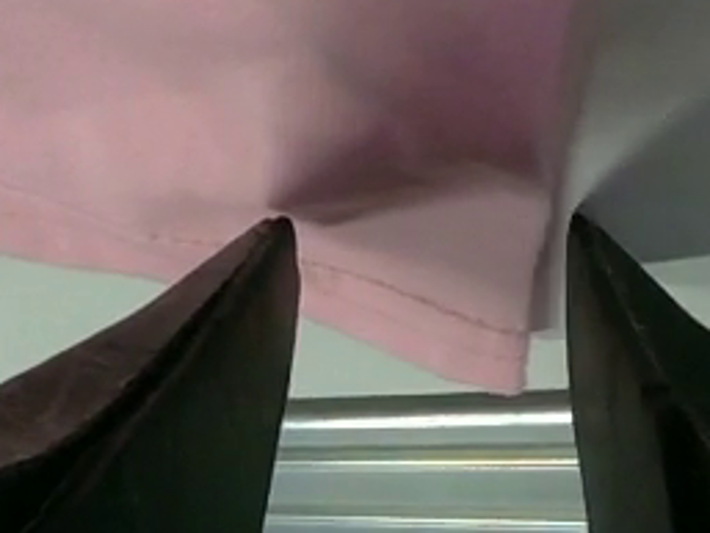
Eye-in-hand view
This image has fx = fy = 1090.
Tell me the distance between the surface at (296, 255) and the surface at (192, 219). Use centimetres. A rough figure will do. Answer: roughly 2 centimetres
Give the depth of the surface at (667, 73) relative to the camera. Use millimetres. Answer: That's 115 millimetres.
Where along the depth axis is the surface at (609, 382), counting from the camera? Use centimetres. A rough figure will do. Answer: Approximately 10 centimetres.
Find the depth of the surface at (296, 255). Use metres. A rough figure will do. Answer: About 0.15 metres.
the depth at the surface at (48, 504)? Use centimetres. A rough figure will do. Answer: It's roughly 7 centimetres from the lens.
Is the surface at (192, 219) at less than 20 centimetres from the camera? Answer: Yes
